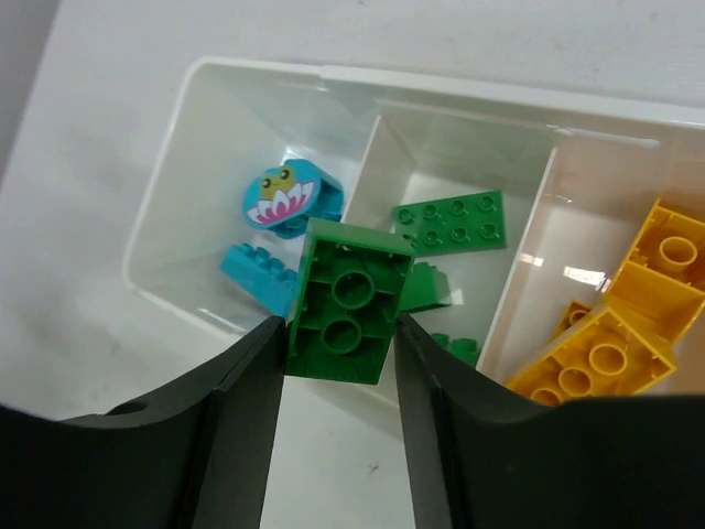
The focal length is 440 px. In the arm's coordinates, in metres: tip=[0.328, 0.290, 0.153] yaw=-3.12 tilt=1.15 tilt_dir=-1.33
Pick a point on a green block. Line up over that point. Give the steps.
Green block: at (347, 304)
Where the gripper would land: (339, 323)
Error right in the image ≈ 0.011 m
Error up in the image ≈ 0.004 m
Image right, in the arm's axes = (cos(yaw), sin(yaw)) = (cos(-3.12), sin(-3.12)) = (-1.000, -0.022)
Image up, in the arm's axes = (-sin(yaw), cos(yaw)) = (0.022, -1.000)
Move = error right × image right + error up × image up = 0.011 × (-1.000, -0.022) + 0.004 × (0.022, -1.000) = (-0.011, -0.004) m
New position = tip + move = (0.328, 0.290) + (-0.011, -0.004) = (0.317, 0.286) m
Length of the move = √((-0.011)² + (-0.004)²) = 0.012 m
Lined up before moving (within 0.02 m)? 0.012 < 0.02, so yes
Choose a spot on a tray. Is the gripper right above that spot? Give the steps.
Tray: at (219, 83)
Where the gripper would land: (339, 323)
Error right in the image ≈ -0.103 m
Error up in the image ≈ 0.152 m
Image right, in the arm's axes = (cos(yaw), sin(yaw)) = (cos(-3.12), sin(-3.12)) = (-1.000, -0.022)
Image up, in the arm's axes = (-sin(yaw), cos(yaw)) = (0.022, -1.000)
Move = error right × image right + error up × image up = -0.103 × (-1.000, -0.022) + 0.152 × (0.022, -1.000) = (0.106, -0.150) m
New position = tip + move = (0.328, 0.290) + (0.106, -0.150) = (0.434, 0.140) m
Length of the move = √(0.106² + (-0.150)²) = 0.184 m
Lined up (within 0.02 m)? 0.184 ≥ 0.02, so no
